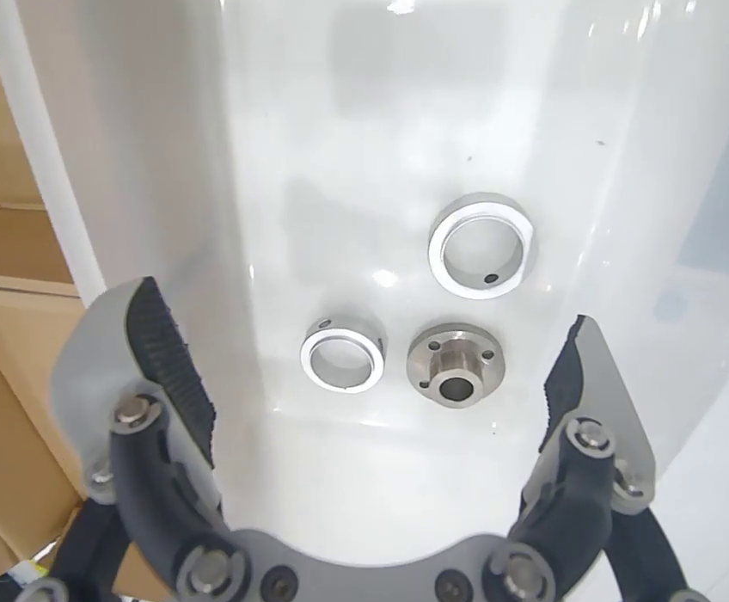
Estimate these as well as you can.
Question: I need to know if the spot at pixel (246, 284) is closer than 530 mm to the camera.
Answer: Yes.

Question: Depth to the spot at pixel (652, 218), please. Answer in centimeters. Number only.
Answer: 18.5

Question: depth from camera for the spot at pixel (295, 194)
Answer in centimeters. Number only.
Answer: 20.1

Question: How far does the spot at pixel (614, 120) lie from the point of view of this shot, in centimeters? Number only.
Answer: 16.7

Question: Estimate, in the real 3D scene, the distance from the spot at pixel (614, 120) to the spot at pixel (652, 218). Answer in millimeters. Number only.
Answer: 50

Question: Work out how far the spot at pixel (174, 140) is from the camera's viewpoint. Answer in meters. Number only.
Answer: 0.157

